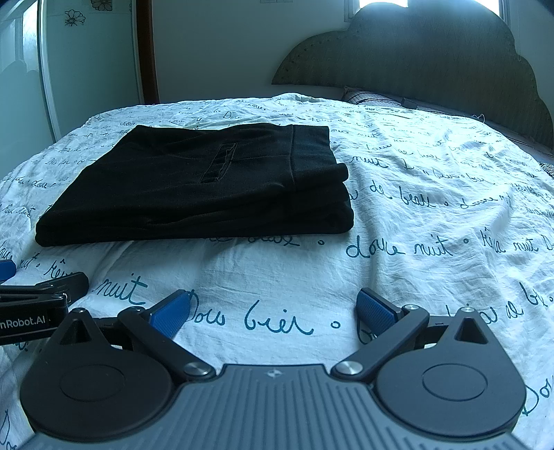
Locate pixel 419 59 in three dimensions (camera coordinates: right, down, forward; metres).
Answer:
(0.775, -0.904, 0.981)

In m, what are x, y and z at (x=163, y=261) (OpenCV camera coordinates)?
(-0.071, 0.021, 0.155)

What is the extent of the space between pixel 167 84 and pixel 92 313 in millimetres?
1560

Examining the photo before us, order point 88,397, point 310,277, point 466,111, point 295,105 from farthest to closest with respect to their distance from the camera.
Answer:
1. point 466,111
2. point 295,105
3. point 310,277
4. point 88,397

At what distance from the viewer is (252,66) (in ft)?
3.85

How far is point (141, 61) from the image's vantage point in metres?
1.13

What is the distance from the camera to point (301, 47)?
3.517ft

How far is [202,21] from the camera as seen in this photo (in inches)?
40.36

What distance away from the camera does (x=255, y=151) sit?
22.7 centimetres

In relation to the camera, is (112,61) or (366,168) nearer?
(366,168)

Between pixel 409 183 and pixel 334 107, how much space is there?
1.238 feet

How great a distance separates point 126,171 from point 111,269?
11.4 cm

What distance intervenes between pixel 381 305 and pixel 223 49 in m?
1.47

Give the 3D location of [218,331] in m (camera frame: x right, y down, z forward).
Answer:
(-0.027, 0.050, 0.118)

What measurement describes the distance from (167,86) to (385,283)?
5.257 ft

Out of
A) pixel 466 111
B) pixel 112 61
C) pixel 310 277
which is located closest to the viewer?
pixel 310 277

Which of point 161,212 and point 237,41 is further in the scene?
point 237,41

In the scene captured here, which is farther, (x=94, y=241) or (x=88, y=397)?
(x=94, y=241)

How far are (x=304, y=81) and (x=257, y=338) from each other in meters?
1.36

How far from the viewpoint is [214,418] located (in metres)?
0.04

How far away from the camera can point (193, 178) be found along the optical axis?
19.8 centimetres

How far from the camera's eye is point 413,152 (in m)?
0.30

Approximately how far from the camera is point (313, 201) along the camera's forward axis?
0.17m
